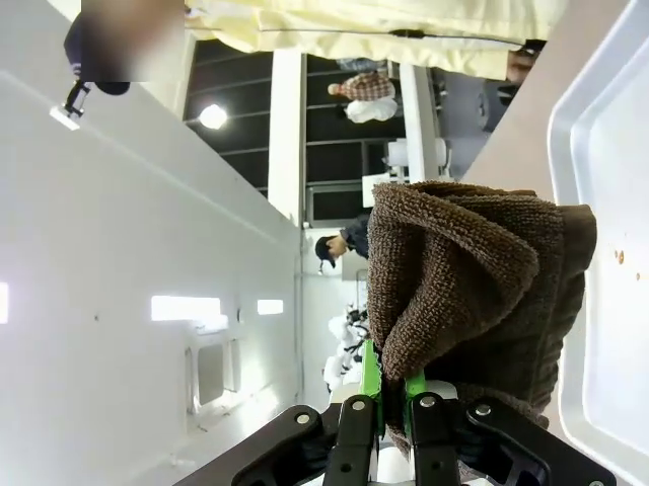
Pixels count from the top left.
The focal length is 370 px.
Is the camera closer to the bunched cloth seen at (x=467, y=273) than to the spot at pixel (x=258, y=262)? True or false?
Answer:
true
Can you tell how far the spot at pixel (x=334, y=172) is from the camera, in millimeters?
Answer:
The spot at pixel (x=334, y=172) sits about 6233 mm away.
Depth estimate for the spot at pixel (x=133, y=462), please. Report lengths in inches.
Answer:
That's 73.7 in.
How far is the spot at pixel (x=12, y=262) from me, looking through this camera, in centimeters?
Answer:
It's roughly 125.1 cm from the lens.
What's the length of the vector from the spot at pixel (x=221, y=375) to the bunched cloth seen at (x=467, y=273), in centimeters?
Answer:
roughly 348.9 cm
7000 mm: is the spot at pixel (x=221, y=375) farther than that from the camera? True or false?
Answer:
false
